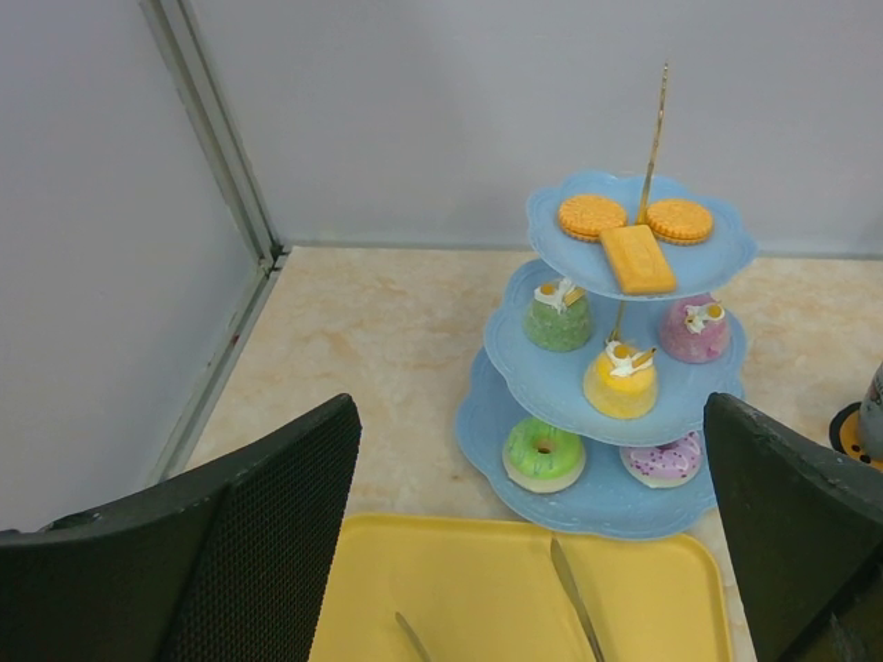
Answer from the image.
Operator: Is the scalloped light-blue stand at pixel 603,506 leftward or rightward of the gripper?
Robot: right
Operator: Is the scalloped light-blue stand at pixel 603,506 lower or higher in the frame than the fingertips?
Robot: lower
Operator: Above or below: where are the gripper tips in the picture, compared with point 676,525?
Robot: above
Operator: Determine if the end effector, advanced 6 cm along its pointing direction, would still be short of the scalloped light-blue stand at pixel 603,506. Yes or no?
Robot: yes
